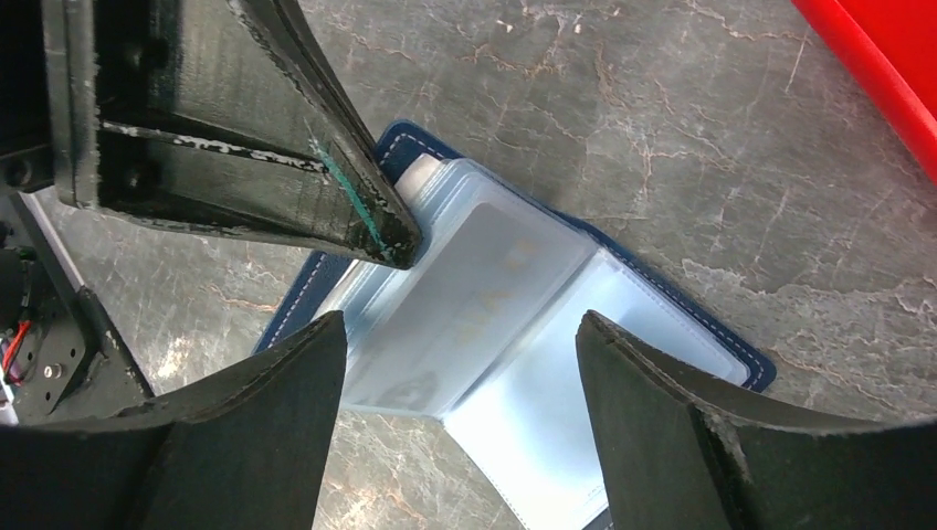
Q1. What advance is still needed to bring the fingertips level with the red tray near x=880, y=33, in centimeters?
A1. 4.4

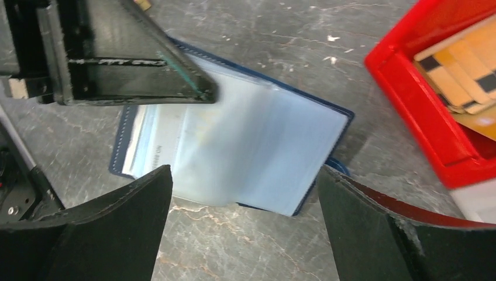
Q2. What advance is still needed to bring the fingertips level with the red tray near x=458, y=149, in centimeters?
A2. 1.9

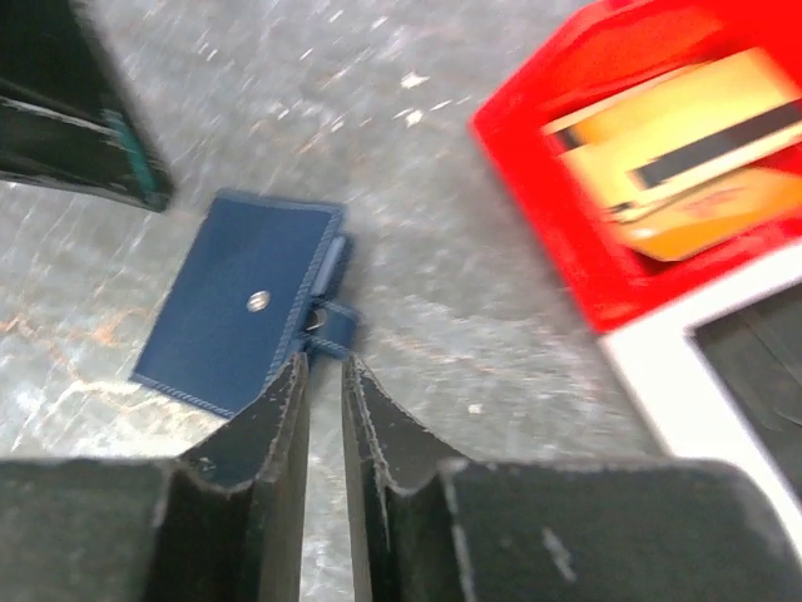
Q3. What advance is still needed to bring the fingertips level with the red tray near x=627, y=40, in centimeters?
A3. 16.1

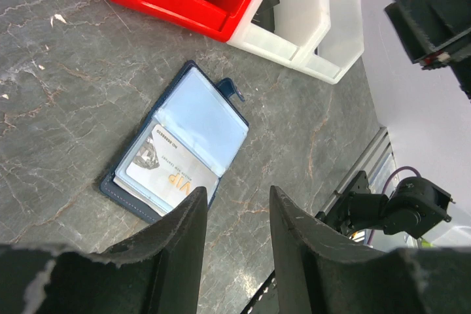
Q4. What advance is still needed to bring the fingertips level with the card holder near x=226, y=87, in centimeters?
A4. 18.2

